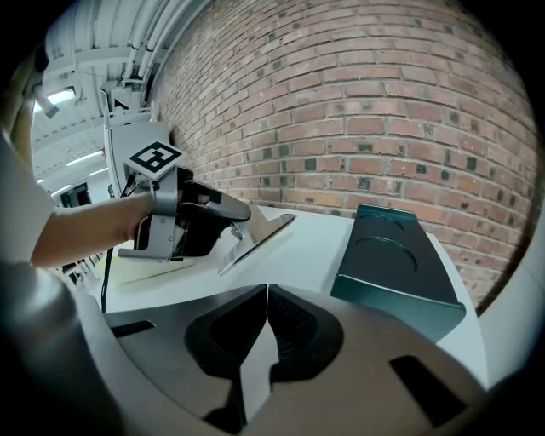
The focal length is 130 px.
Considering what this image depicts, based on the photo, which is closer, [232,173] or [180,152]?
[180,152]

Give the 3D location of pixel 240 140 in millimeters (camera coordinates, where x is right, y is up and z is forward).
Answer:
(-138, 383, 538)

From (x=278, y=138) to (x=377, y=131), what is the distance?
334 mm

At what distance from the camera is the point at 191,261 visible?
247 mm

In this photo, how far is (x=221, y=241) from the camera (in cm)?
33.8

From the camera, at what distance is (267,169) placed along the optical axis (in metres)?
0.522

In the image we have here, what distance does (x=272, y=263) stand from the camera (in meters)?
0.243

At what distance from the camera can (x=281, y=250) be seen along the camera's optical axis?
27.8 centimetres

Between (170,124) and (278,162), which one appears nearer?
(278,162)

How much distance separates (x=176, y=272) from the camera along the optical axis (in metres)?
0.232

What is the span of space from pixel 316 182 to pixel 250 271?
36.3cm

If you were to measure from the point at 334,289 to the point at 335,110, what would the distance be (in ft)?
1.531

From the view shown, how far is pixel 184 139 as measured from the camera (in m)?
0.821

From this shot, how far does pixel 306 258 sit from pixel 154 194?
10.20 inches

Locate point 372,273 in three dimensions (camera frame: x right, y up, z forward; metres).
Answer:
(0.096, -0.049, 0.098)

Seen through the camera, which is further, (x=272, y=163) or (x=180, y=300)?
(x=272, y=163)

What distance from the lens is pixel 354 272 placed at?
103mm

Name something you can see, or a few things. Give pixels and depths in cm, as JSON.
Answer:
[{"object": "clip", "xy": [257, 239], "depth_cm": 19.7}]
